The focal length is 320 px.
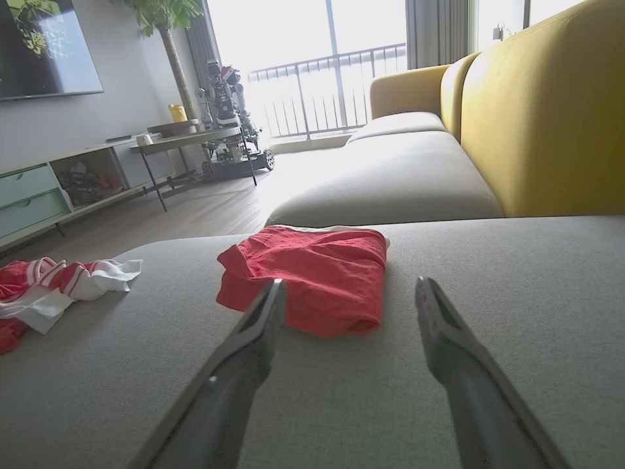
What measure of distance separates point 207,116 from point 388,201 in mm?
2690

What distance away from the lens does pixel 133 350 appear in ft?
1.114

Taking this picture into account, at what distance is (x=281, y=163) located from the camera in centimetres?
319.8

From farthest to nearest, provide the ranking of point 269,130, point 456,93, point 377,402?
point 269,130 > point 456,93 > point 377,402

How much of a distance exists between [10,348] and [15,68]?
2.480 m

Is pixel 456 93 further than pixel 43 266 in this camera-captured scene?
Yes

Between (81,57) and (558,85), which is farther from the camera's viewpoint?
(81,57)

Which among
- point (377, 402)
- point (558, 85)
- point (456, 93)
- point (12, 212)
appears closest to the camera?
point (377, 402)

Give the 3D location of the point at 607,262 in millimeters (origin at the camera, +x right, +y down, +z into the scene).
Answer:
(308, 30, 305)

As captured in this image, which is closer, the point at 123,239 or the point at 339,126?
the point at 123,239

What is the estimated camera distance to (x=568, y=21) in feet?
1.435

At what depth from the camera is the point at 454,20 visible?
2.717 meters

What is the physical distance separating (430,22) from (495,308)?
11.039 feet

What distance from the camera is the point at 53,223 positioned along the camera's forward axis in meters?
1.958

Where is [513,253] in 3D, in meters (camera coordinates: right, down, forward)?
(0.232, 0.022, 0.353)

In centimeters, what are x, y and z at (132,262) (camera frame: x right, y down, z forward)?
(-27.8, 4.3, 52.8)

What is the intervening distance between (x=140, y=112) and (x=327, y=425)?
3306mm

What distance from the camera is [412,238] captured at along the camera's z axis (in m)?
0.434

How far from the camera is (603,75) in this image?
1.405 ft

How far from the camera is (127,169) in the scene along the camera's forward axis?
2.396 meters

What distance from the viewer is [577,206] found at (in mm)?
506

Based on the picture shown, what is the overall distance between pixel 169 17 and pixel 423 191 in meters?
3.297

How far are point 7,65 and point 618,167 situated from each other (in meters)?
2.915
